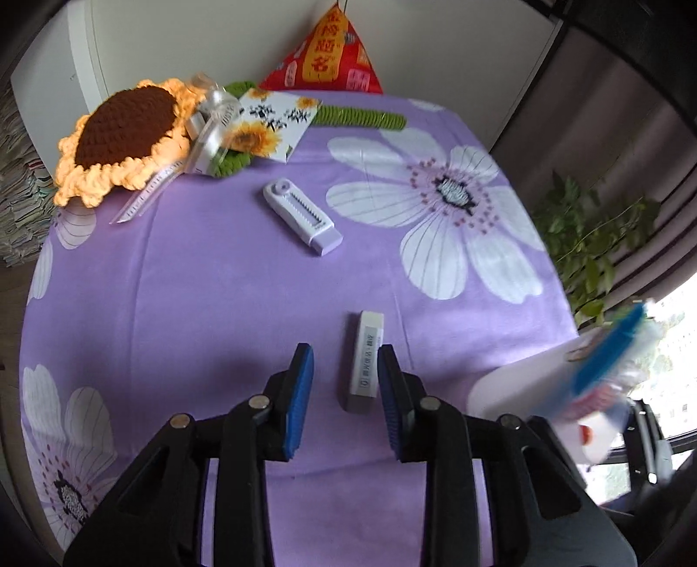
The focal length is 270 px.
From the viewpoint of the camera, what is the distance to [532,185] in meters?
0.623

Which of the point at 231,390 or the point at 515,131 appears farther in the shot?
the point at 515,131

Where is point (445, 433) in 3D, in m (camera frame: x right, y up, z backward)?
(0.027, -0.042, -0.064)

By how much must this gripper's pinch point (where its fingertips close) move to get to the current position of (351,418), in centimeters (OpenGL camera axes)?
(0.1, -4.5, -1.6)

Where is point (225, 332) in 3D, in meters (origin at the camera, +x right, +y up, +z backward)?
(-0.079, -0.030, -0.155)

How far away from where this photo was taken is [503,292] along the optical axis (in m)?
0.207

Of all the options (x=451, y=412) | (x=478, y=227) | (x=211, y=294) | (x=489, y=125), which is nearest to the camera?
(x=451, y=412)

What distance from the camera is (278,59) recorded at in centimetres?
37.4

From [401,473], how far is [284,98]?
345 millimetres

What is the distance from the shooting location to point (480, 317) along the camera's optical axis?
0.630 ft

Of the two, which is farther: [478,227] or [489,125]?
[489,125]

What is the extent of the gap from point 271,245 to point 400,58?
53.5 cm

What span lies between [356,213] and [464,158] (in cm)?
18.1

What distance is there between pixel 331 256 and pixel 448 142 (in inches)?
9.43

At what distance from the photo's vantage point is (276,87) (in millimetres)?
341

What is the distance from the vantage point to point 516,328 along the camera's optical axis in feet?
0.636

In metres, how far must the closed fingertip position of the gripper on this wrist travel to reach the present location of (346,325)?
0.043

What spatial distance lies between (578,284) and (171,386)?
717 mm

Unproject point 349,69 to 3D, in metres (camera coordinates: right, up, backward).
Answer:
(-0.001, 0.330, -0.311)

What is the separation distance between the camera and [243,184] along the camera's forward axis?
20.8 centimetres

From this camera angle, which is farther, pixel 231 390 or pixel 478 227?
pixel 478 227

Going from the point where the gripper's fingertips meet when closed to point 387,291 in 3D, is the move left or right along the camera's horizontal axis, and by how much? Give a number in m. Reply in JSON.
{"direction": "right", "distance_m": 0.027}

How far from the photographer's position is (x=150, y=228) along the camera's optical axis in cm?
17.6

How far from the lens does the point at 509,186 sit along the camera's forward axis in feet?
0.919

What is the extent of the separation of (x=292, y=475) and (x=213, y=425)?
0.084m

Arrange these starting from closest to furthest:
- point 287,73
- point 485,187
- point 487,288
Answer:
point 487,288 → point 485,187 → point 287,73

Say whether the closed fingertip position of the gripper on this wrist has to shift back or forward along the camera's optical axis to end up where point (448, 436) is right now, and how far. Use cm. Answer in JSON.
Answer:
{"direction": "back", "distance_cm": 6.8}
